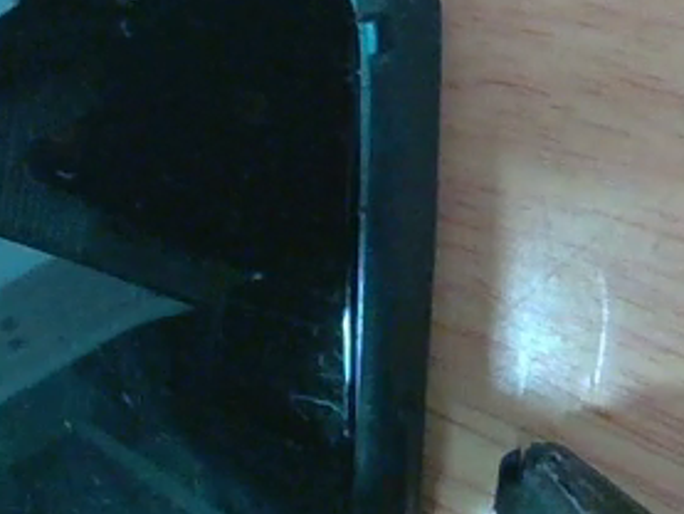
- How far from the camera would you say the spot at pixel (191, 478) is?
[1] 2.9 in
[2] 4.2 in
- 2
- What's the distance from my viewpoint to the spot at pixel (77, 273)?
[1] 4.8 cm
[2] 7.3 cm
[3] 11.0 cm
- 3
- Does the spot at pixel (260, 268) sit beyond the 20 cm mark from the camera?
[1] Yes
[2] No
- 2
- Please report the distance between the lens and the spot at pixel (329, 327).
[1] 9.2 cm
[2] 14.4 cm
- 1
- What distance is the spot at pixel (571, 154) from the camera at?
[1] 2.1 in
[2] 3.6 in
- 2
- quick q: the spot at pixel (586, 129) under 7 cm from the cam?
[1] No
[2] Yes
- 1
